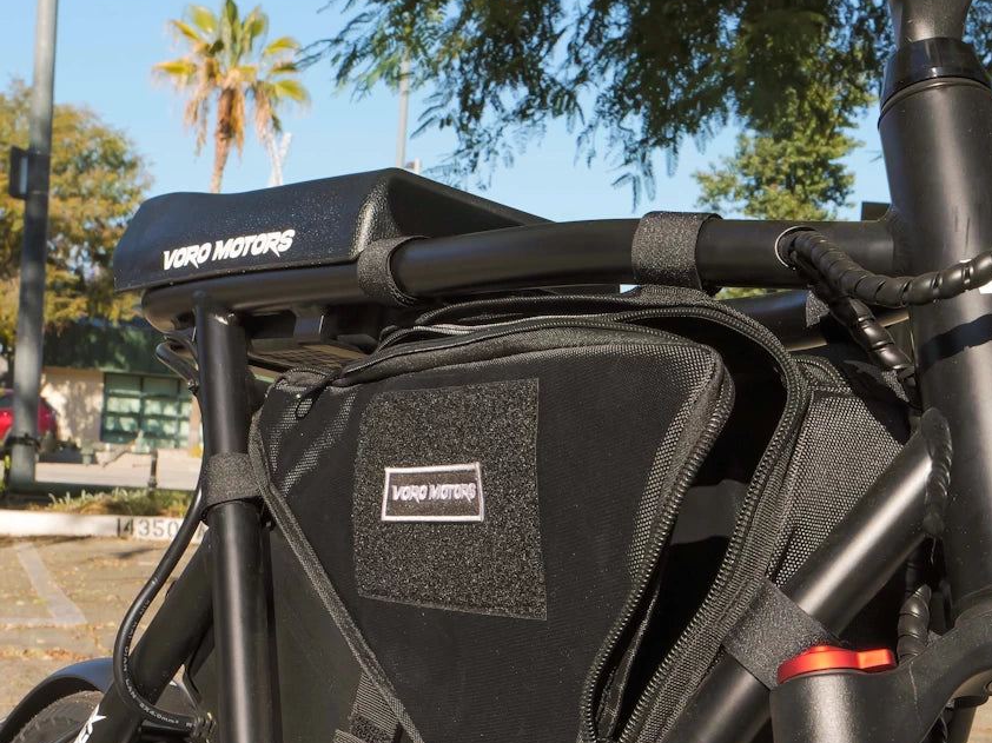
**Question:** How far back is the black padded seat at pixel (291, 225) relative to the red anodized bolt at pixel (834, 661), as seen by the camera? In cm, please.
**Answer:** 31.2

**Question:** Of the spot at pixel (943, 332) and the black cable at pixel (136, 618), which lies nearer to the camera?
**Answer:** spot at pixel (943, 332)

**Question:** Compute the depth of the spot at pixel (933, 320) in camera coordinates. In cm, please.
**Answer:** 90.0

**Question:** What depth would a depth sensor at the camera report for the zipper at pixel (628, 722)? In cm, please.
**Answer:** 97.3

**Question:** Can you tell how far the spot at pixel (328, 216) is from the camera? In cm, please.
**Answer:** 114.6

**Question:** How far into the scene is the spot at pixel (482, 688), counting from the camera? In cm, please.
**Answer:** 101.4

